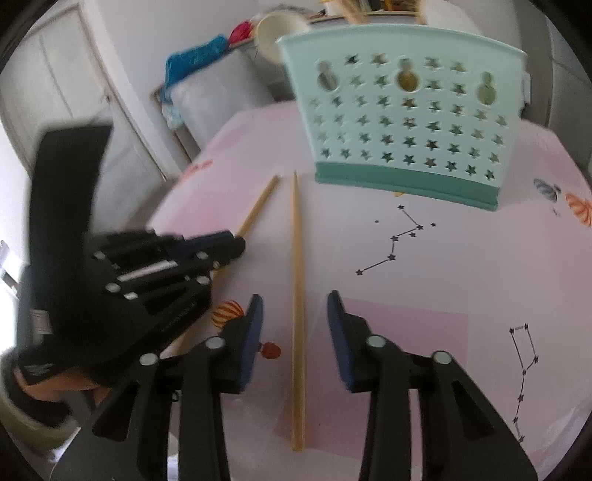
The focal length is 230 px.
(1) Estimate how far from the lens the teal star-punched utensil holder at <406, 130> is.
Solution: Close to 0.137 meters.
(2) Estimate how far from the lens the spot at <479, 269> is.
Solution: Close to 0.118 meters.
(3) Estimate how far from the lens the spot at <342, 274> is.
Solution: Close to 0.148 meters.
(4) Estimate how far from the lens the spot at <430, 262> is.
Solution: Close to 0.134 meters.
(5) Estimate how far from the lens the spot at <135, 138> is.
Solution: Close to 1.249 meters.
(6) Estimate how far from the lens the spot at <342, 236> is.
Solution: Close to 0.168 meters.
